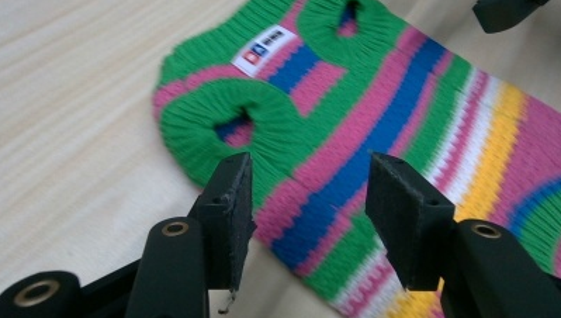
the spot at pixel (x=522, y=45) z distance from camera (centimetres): 20.7
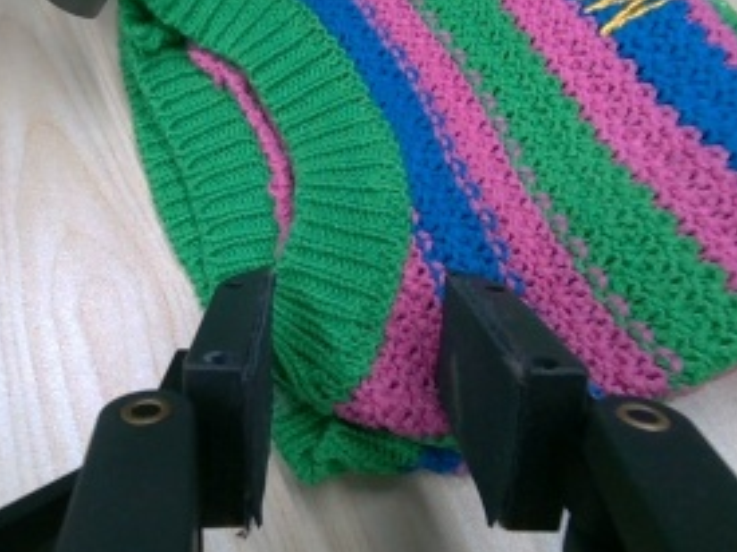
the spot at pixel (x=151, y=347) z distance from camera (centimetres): 12.3
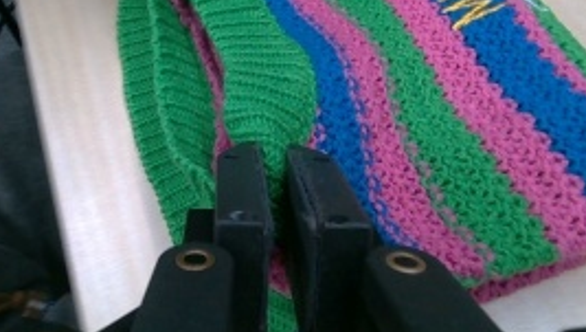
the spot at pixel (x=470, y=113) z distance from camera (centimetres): 11.3
